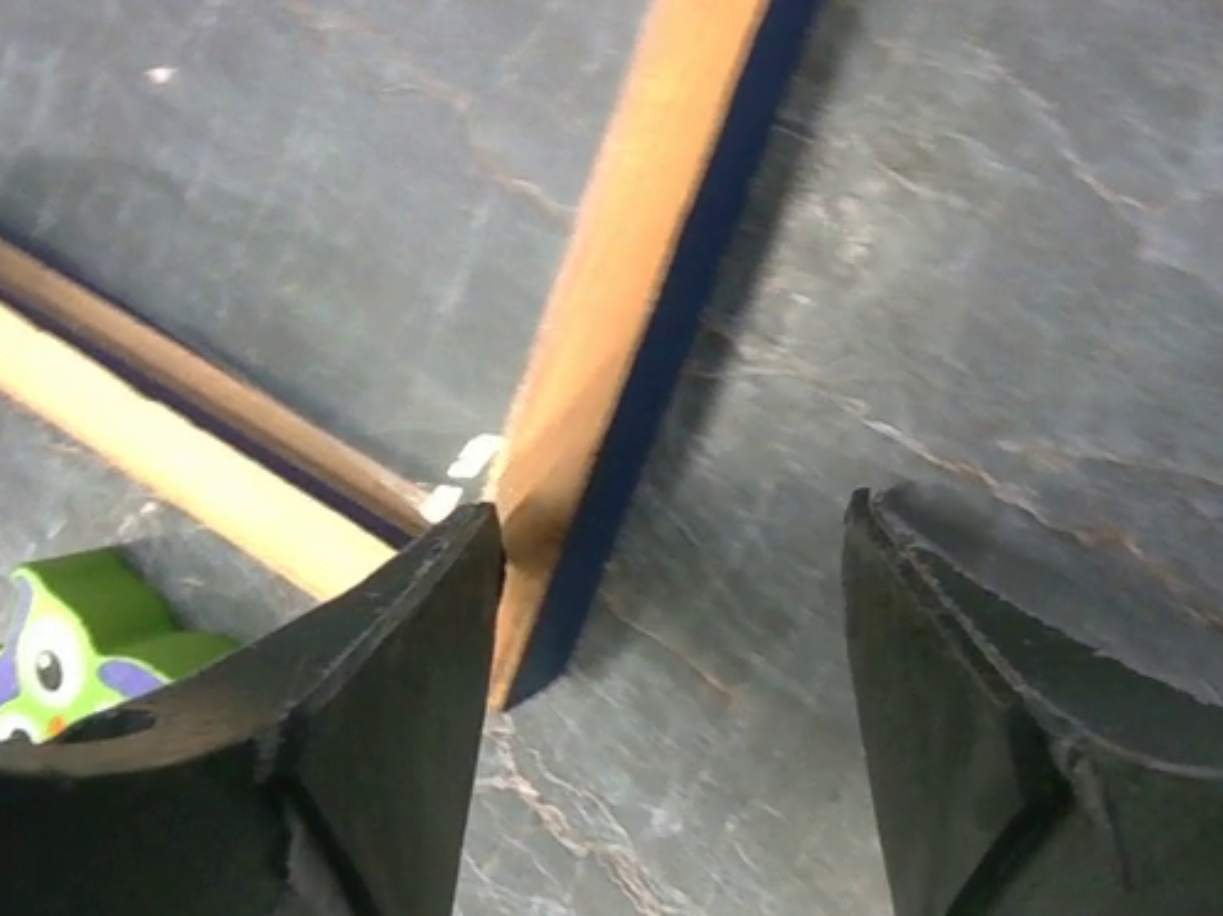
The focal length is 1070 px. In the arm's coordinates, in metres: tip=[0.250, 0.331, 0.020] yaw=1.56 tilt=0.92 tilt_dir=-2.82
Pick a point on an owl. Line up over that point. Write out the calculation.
Owl: pixel (97, 646)
Where the gripper would land: (708, 511)
Offset right in the image ≈ -0.117 m
Offset up in the image ≈ -0.030 m
Image right, in the arm's axes = (cos(yaw), sin(yaw)) = (cos(1.56), sin(1.56)) = (0.011, 1.000)
Image up, in the arm's axes = (-sin(yaw), cos(yaw)) = (-1.000, 0.011)
Move = offset right * image right + offset up * image up = -0.117 * (0.011, 1.000) + (-0.030) * (-1.000, 0.011) = (0.029, -0.117) m
Target = tip + move = (0.250, 0.331) + (0.029, -0.117) = (0.279, 0.214) m
Length of the move = sqrt(0.029^2 + (-0.117)^2) = 0.121 m
Lined up before the move (within 0.02 m)? 0.121 >= 0.02, so no
